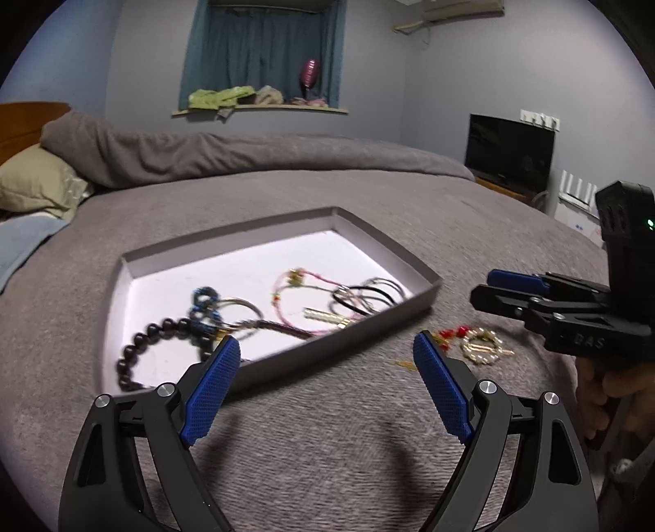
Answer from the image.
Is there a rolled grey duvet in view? Yes
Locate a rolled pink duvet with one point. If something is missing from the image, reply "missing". missing
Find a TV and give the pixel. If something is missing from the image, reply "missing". column 509, row 152
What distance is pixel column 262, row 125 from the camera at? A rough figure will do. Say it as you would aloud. One thousand nine hundred thirty-eight millimetres
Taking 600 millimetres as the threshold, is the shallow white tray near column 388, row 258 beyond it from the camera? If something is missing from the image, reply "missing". No
